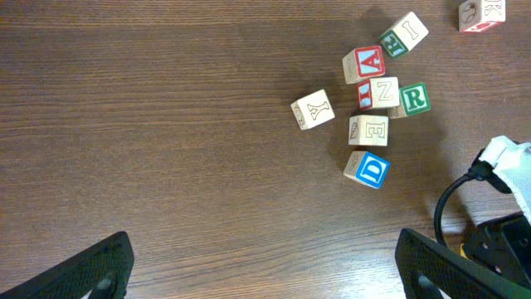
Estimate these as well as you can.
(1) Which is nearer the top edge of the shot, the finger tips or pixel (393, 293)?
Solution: the finger tips
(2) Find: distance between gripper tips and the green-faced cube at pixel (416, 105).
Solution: 256 mm
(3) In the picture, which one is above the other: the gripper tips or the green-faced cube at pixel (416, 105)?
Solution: the green-faced cube at pixel (416, 105)
